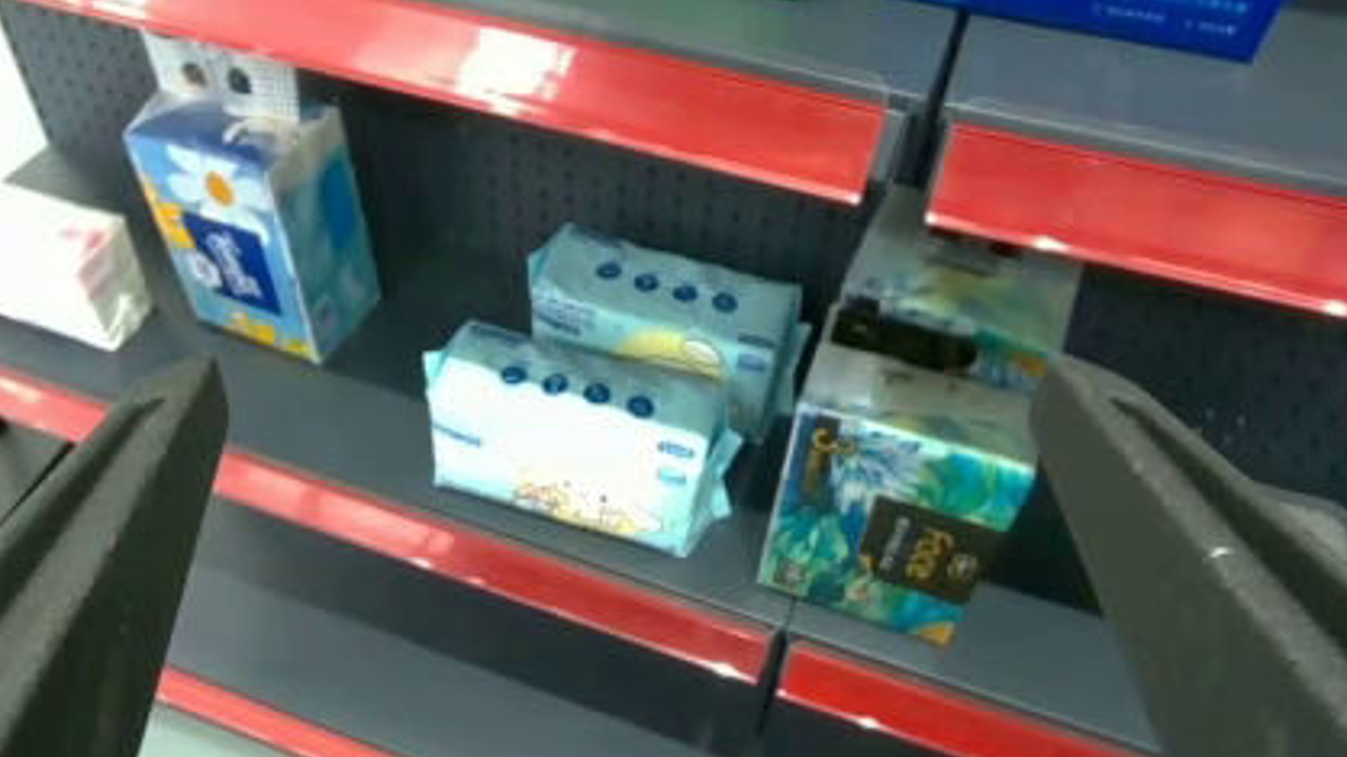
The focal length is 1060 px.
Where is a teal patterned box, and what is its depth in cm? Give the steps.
Position in the image: (913, 452)
Endpoints: (793, 439), (1014, 517)
Size in the image = √((1014 - 793)² + (517 - 439)²) = 234 px
Physical size ≈ 12.8 cm
Distance from the camera = focal length · physical size / size in the image = 1060 · 12.8 / 234 = 58.0 cm
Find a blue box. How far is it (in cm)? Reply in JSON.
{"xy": [246, 175], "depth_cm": 72.9}
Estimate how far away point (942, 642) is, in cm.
69.1
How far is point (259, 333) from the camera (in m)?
0.855
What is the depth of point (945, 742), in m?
0.682
